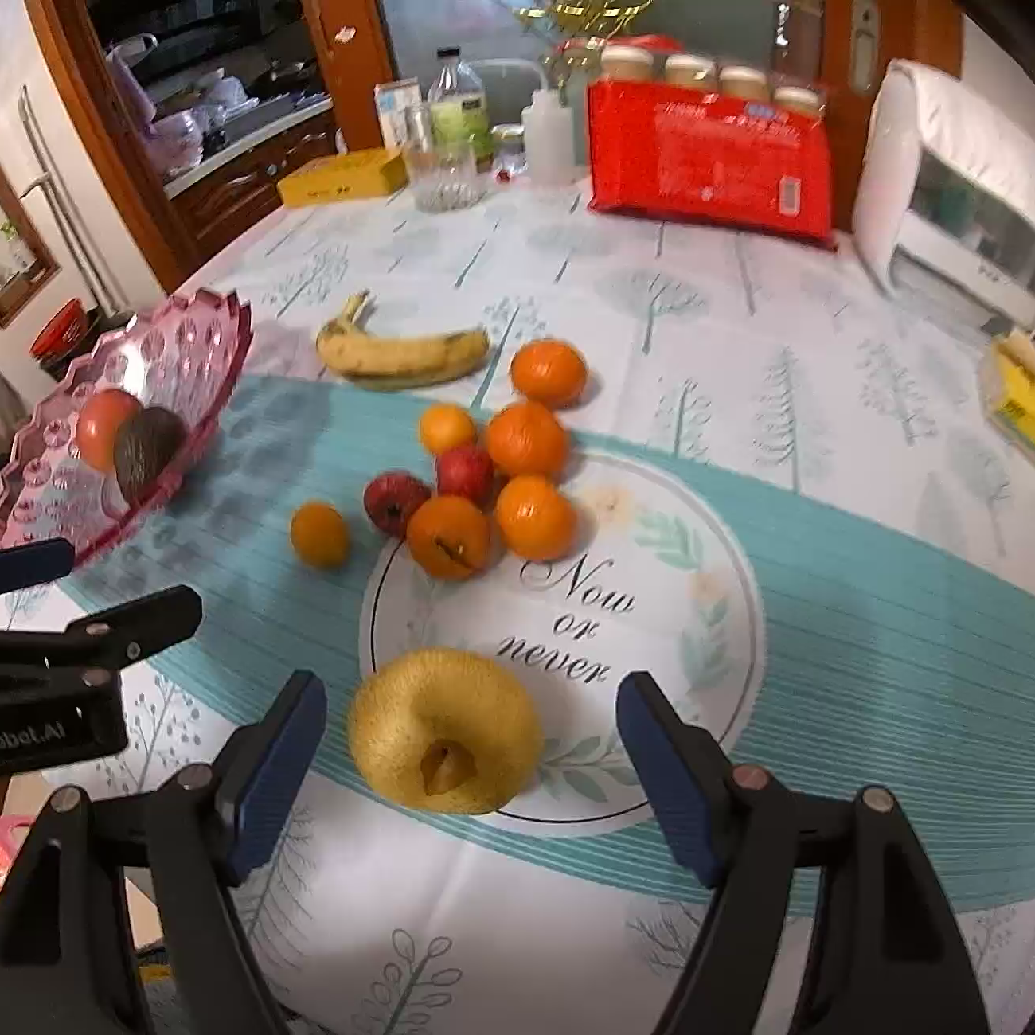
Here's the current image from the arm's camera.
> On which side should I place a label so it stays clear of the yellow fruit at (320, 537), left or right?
Right
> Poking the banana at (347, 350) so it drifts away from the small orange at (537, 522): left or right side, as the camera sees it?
Right
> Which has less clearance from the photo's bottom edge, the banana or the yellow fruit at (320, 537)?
The yellow fruit
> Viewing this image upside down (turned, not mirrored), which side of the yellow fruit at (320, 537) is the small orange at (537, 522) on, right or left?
Left
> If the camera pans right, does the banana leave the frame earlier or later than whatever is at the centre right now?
Earlier
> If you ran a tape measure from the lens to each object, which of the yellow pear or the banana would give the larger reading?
The banana
